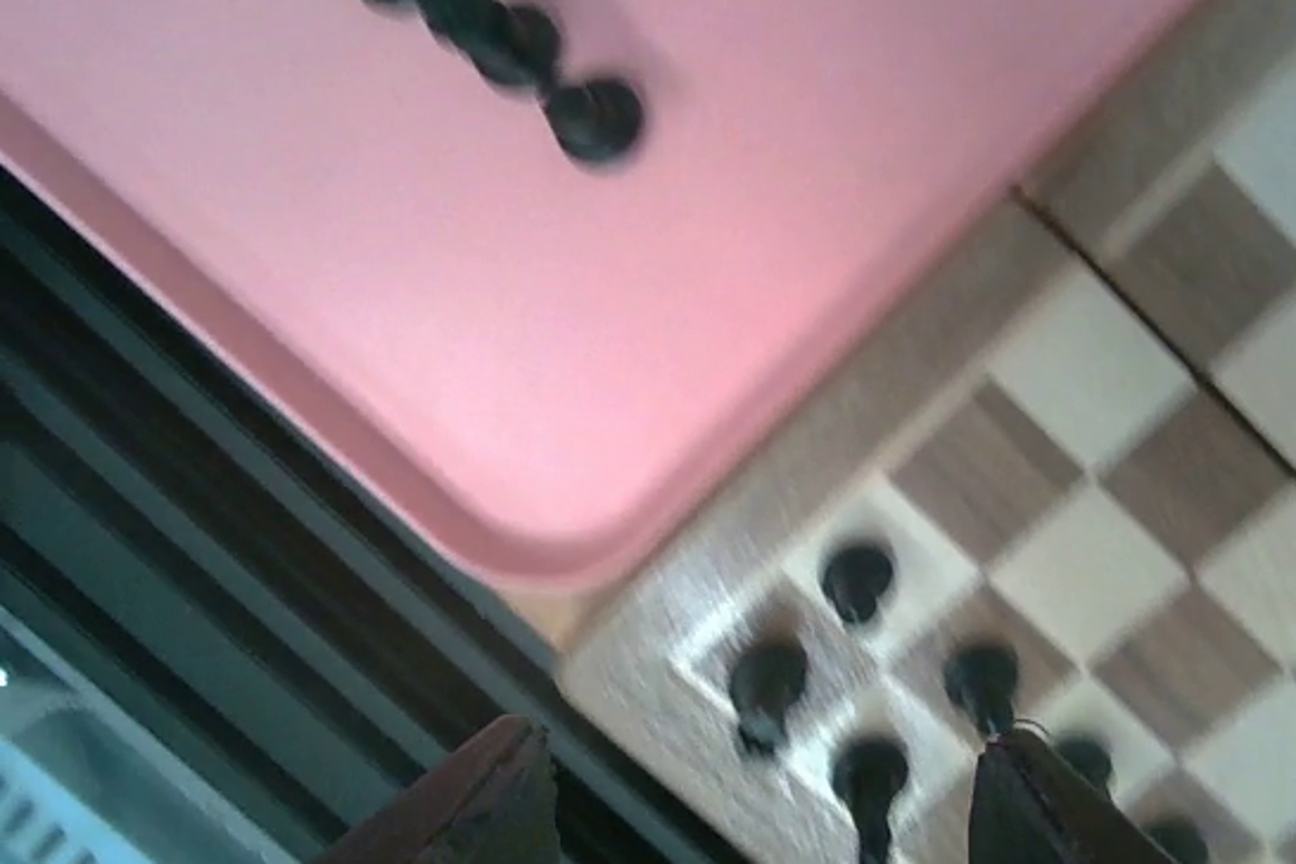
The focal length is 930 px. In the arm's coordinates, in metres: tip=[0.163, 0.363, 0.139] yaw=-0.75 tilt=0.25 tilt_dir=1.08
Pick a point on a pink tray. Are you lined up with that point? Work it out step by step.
Pink tray: pixel (540, 347)
Going straight down, the gripper lands at: (807, 508)
Offset right in the picture ≈ -0.063 m
Offset up in the picture ≈ 0.032 m
Picture right, in the arm's axes = (cos(yaw), sin(yaw)) = (cos(-0.75), sin(-0.75)) = (0.732, -0.682)
Picture up, in the arm's axes = (-sin(yaw), cos(yaw)) = (0.682, 0.732)
Move = offset right × picture right + offset up × picture up = -0.063 × (0.732, -0.682) + 0.032 × (0.682, 0.732) = (-0.024, 0.066) m
New position = tip + move = (0.163, 0.363) + (-0.024, 0.066) = (0.139, 0.429) m
Distance to move = √((-0.024)² + 0.066²) = 0.070 m
Lined up (within 0.02 m)? 0.070 ≥ 0.02, so no
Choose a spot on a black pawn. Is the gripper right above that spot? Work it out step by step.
Black pawn: pixel (767, 680)
Going straight down, the gripper lands at: (807, 508)
Offset right in the picture ≈ -0.008 m
Offset up in the picture ≈ -0.034 m
Picture right, in the arm's axes = (cos(yaw), sin(yaw)) = (cos(-0.75), sin(-0.75)) = (0.732, -0.682)
Picture up, in the arm's axes = (-sin(yaw), cos(yaw)) = (0.682, 0.732)
Move = offset right × picture right + offset up × picture up = -0.008 × (0.732, -0.682) + (-0.034) × (0.682, 0.732) = (-0.029, -0.019) m
New position = tip + move = (0.163, 0.363) + (-0.029, -0.019) = (0.134, 0.344) m
Distance to move = √((-0.029)² + (-0.019)²) = 0.035 m
Lined up (within 0.02 m)? 0.035 ≥ 0.02, so no
